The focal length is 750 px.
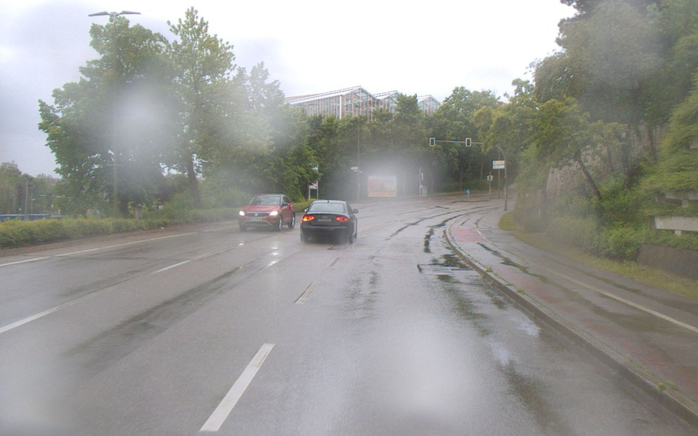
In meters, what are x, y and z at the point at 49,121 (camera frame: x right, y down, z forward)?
(-12.65, -3.90, 32.25)

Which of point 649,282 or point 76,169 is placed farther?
point 76,169

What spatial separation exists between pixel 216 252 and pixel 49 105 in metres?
15.7

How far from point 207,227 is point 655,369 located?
28380mm

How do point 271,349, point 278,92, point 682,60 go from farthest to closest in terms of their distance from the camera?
1. point 278,92
2. point 682,60
3. point 271,349

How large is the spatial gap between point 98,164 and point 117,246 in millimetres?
9431

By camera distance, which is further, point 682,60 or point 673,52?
point 673,52

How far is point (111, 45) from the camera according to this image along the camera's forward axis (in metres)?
31.7

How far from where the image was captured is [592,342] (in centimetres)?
773

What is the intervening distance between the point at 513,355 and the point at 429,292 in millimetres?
5073

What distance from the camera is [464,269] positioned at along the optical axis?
54.6 ft

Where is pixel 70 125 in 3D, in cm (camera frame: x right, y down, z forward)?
(-1070, -341, 2931)

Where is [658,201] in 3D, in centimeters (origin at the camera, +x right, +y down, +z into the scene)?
(767, -40, 1823)

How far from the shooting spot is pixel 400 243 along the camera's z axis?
25.3 m

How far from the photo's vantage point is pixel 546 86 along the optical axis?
78.1ft

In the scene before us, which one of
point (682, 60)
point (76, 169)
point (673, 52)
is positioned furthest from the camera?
point (76, 169)

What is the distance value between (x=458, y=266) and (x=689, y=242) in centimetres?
506

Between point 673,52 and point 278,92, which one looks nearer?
point 673,52

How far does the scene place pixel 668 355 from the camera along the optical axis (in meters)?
6.92

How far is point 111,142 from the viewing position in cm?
3031

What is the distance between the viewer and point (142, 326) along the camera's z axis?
28.5ft

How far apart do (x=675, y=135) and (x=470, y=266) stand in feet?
17.8

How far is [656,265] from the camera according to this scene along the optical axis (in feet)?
51.2
